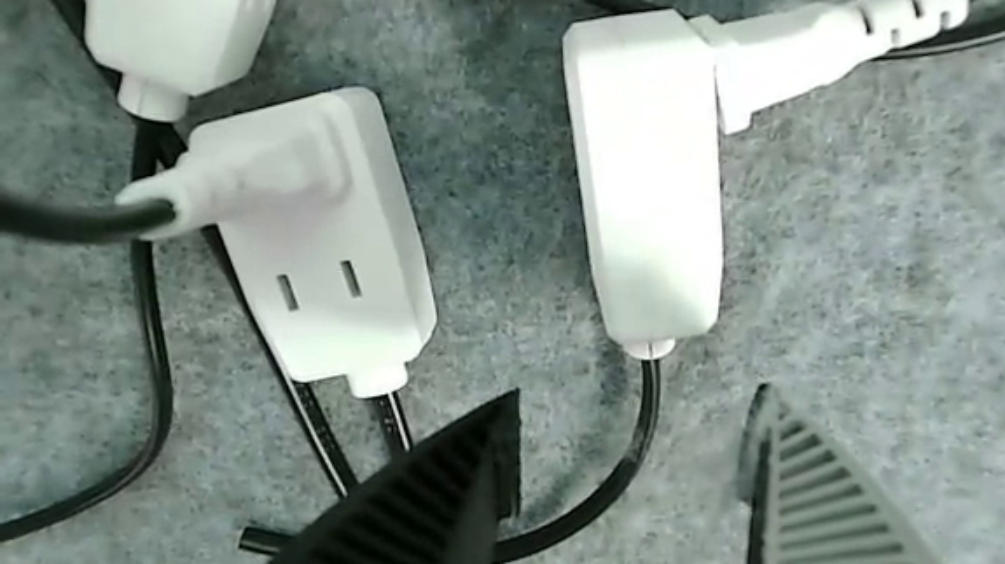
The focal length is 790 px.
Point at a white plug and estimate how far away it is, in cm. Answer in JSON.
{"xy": [298, 180], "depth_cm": 11.9}
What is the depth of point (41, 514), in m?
0.178
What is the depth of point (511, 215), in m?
0.151
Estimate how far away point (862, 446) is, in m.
0.162
